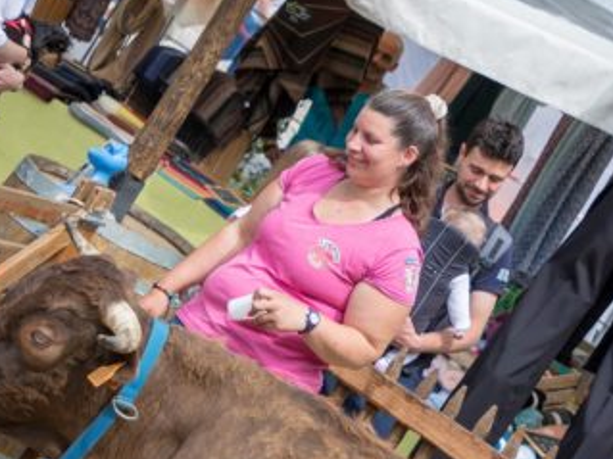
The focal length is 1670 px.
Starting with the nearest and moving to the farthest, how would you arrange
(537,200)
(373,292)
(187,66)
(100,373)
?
(100,373) → (373,292) → (187,66) → (537,200)

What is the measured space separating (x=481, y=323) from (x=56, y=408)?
309 cm

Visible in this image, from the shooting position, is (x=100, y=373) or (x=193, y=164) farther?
(x=193, y=164)

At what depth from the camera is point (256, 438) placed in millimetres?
3984

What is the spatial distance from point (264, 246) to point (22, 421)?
1.04 meters

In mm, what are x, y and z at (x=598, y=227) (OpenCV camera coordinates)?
(1142, -7, 6479)

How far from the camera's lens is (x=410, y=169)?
4942 mm

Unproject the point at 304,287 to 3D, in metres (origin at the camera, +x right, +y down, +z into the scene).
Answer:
(-0.01, 0.17, 4.80)

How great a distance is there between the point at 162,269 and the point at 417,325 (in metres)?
1.63

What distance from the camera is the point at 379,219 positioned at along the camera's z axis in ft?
15.9

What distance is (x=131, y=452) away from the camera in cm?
410

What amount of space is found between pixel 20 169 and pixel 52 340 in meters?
2.29

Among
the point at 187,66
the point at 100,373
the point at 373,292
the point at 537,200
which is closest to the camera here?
the point at 100,373

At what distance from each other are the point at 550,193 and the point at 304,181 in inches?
335

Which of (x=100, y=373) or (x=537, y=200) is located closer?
(x=100, y=373)

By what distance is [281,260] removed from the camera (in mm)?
4841

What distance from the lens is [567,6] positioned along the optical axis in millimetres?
13869

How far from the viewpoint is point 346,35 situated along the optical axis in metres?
13.7

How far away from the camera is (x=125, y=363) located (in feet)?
13.3

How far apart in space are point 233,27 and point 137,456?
220 cm

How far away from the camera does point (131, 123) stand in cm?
1302

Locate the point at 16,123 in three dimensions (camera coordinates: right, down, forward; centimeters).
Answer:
(-185, -67, 1069)

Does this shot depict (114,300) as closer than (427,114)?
Yes
